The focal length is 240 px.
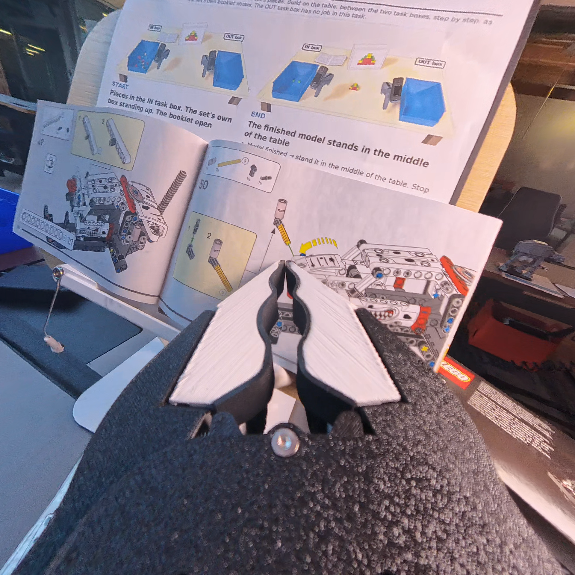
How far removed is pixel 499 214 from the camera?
7.103ft

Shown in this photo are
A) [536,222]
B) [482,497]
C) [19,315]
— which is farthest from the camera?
[536,222]

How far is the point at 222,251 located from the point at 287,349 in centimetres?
7.7

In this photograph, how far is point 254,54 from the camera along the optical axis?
16.7cm

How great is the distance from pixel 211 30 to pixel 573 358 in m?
2.655

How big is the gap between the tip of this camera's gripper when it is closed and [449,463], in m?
0.119

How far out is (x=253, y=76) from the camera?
16.6cm

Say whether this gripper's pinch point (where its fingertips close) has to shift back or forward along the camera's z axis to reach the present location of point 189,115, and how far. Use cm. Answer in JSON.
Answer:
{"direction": "forward", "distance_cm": 2.6}

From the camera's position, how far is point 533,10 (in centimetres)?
13.0

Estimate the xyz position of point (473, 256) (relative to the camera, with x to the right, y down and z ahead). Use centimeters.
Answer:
(10.1, -1.7, 13.2)

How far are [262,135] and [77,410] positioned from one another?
0.329 metres

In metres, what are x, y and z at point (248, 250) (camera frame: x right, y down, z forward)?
(-0.025, -0.024, 0.156)

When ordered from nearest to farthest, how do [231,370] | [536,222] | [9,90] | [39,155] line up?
[231,370] < [39,155] < [536,222] < [9,90]

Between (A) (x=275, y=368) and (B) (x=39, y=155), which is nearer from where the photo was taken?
(A) (x=275, y=368)

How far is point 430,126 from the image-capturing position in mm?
137

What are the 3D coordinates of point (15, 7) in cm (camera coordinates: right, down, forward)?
(-408.9, -421.1, 363.0)

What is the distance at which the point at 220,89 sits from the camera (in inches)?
6.80

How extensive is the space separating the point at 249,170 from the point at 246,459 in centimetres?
15.3

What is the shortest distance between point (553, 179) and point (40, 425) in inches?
157.61

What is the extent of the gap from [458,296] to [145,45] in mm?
291

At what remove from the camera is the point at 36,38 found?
12.532 ft

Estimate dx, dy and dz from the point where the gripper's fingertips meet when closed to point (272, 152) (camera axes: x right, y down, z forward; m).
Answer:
(-0.010, -0.076, 0.008)

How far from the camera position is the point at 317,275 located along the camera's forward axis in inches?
5.89

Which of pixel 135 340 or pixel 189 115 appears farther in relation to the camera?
pixel 135 340

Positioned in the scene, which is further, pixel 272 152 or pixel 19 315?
pixel 19 315

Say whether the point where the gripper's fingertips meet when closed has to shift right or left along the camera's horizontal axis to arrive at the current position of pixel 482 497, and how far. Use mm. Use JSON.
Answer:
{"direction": "right", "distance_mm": 38}

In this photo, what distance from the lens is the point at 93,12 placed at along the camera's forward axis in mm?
3837
